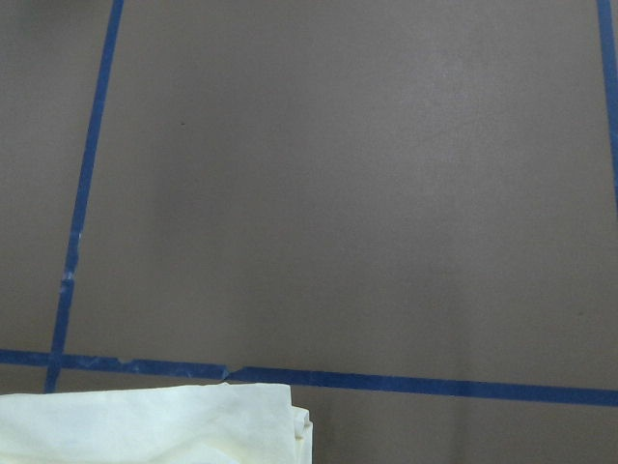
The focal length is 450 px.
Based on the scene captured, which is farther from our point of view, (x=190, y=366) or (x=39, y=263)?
(x=39, y=263)

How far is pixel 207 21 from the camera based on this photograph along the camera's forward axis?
0.379 metres

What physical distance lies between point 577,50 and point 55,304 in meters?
0.439

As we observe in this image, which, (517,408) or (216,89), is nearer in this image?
(517,408)

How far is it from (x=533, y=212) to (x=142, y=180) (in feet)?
0.959

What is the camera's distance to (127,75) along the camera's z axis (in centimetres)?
37.3

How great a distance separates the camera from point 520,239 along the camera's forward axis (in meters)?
0.312

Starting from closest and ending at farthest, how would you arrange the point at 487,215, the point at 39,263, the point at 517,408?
the point at 517,408 < the point at 487,215 < the point at 39,263

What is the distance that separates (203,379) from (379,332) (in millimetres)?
126

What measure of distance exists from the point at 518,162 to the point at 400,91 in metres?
0.103

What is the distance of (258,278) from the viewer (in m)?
0.323

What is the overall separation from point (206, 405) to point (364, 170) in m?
0.199

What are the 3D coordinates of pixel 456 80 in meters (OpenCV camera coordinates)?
(0.113, -0.116, 0.345)

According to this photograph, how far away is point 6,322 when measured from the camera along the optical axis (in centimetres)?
33.1

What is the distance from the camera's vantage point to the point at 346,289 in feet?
1.033

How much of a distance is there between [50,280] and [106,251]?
0.154 feet

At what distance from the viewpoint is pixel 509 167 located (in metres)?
0.325

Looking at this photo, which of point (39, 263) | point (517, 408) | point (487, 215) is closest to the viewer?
point (517, 408)

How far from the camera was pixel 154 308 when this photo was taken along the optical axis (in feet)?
1.063

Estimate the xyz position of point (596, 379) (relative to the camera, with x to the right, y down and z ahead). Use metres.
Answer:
(0.184, 0.096, 0.287)

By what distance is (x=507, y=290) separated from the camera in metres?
0.305

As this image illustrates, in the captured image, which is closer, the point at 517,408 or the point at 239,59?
the point at 517,408

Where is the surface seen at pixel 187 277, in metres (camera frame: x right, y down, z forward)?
(-0.090, 0.035, 0.328)
